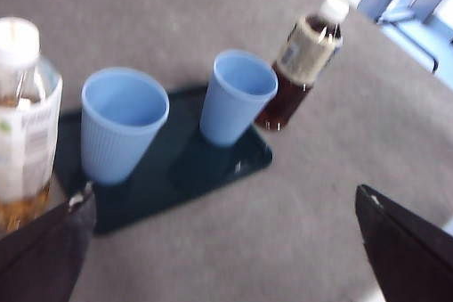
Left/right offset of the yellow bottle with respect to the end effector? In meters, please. 0.147 metres to the left.
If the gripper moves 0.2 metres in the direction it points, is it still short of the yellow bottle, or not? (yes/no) No.
